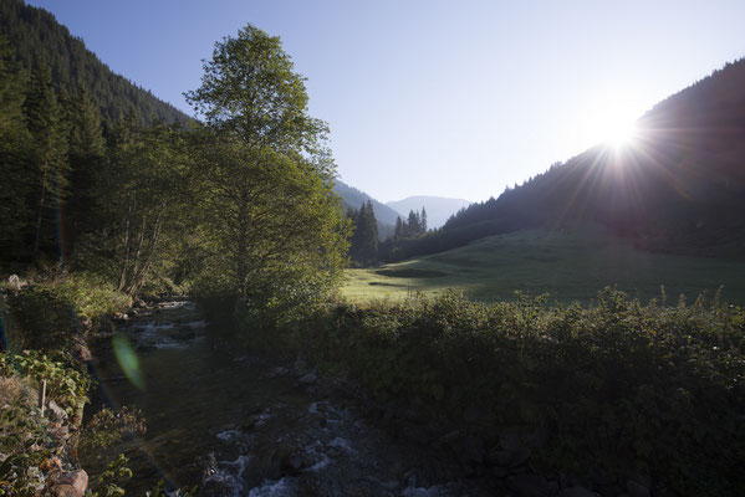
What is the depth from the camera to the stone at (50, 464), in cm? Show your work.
Opposite edges: (39, 466), (61, 462)
Actual size parallel to the image plane ≈ 37.3 cm
Size in pixels = sqrt((61 - 39)^2 + (466 - 462)^2) = 22 px
Focal length ≈ 310 px
Depth = focal length * actual size / size in pixels = 310 * 37.3 / 22 = 525.6 cm
